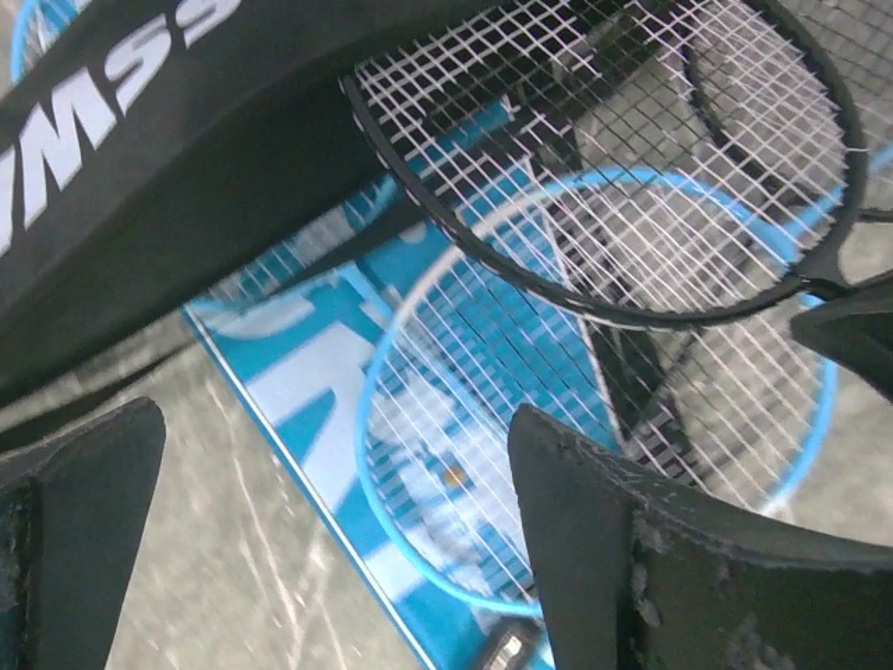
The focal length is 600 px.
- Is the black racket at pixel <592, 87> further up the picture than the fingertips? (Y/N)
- Y.
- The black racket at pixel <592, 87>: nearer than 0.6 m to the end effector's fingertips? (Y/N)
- Y.
